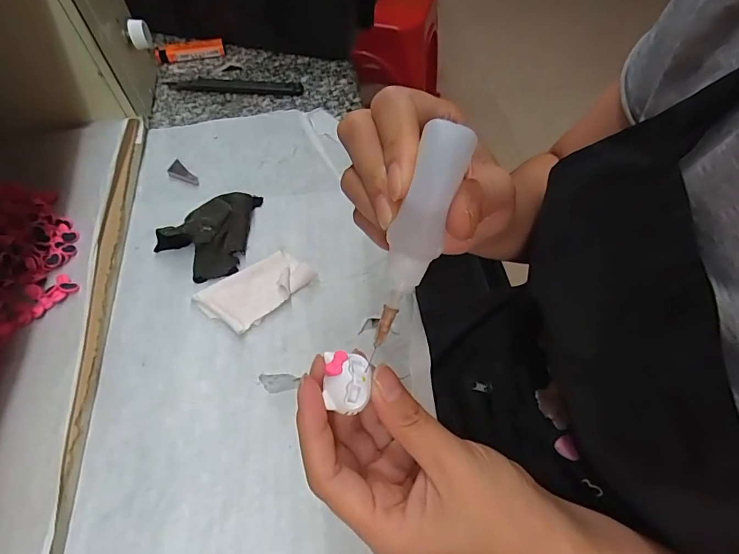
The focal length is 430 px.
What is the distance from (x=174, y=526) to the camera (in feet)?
0.82

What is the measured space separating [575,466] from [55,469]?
1.069 feet

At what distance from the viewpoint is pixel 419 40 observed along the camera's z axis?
1.22 metres

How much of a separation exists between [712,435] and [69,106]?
0.53 metres

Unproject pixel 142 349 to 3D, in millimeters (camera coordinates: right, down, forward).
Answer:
(-163, 52, 311)

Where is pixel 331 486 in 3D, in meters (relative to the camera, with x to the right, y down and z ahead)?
(-0.015, 0.082, 0.168)

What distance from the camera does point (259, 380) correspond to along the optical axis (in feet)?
0.97

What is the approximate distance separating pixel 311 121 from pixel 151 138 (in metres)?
0.16

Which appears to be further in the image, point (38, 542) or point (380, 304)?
point (380, 304)

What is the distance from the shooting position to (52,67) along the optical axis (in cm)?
37.4

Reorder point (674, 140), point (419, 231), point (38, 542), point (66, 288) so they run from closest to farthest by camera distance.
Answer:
point (419, 231) < point (674, 140) < point (38, 542) < point (66, 288)

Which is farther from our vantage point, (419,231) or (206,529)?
(206,529)

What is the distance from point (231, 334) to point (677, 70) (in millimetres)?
319

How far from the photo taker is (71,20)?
346mm

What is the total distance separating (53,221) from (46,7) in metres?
0.16

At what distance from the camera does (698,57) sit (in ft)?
0.73

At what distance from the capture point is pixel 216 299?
330mm

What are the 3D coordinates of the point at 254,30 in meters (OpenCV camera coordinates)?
(-0.142, -0.305, 0.535)

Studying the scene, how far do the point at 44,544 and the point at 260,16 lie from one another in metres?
0.53

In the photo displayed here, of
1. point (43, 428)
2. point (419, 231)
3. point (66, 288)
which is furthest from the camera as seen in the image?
point (66, 288)

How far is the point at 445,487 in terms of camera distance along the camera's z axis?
0.17 metres

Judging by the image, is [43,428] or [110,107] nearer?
[43,428]

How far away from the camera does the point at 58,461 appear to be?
0.844 ft
